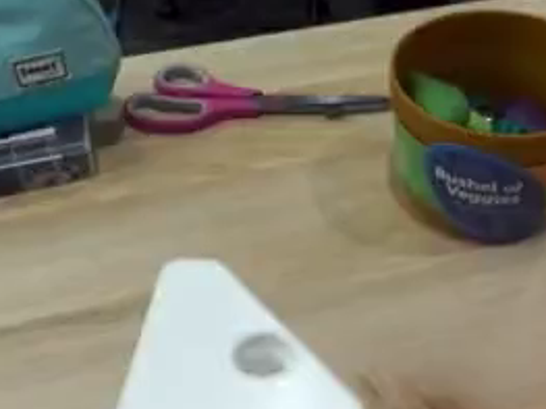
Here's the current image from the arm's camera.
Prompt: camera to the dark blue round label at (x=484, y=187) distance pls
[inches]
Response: 17.5 in

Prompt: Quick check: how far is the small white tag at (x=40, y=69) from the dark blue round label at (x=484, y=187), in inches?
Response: 13.0 in

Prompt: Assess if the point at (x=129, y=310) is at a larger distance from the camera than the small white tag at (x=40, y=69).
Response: no

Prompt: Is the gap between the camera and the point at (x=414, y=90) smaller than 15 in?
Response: no

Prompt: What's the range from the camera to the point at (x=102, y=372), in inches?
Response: 17.8 in

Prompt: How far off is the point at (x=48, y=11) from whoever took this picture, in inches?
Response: 21.8 in

